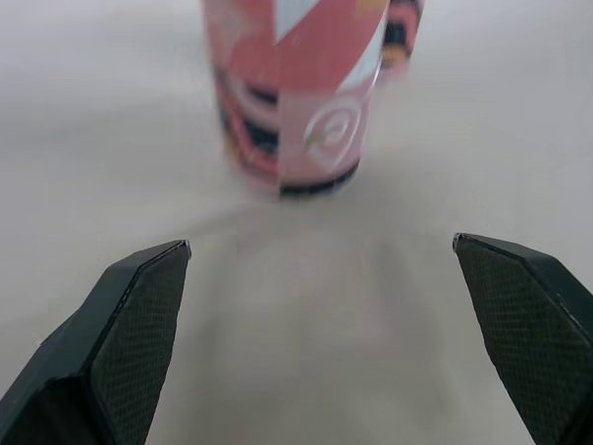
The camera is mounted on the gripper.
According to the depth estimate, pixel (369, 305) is one hundred twenty-seven millimetres from the camera.
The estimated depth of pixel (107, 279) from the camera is seventy-three millimetres.
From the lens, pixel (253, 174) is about one hundred sixty-one millimetres away.
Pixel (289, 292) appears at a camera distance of one hundred thirty millimetres.
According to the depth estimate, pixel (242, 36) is one hundred sixteen millimetres from the camera.
